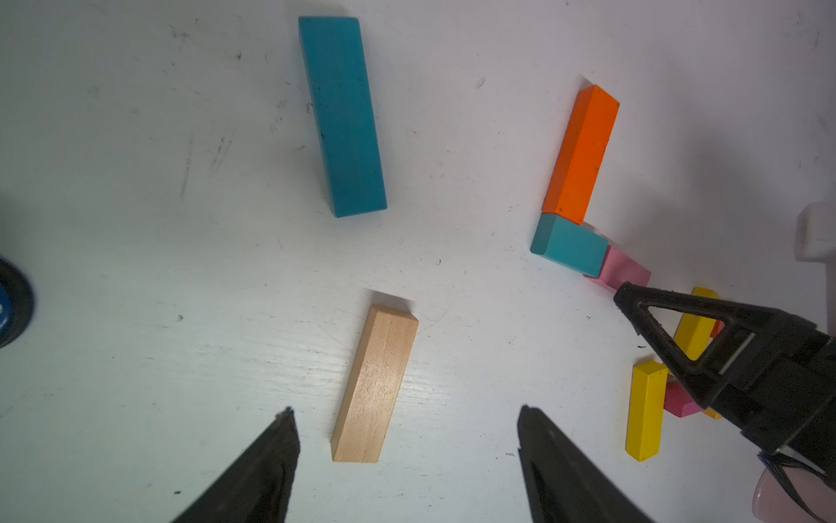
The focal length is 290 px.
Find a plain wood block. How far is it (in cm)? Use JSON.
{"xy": [375, 385], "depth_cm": 17.5}
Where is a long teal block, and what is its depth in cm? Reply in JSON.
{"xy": [342, 118], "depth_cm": 14.8}
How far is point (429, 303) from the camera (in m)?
0.195
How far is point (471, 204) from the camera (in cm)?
19.5
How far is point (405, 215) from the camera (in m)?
0.180
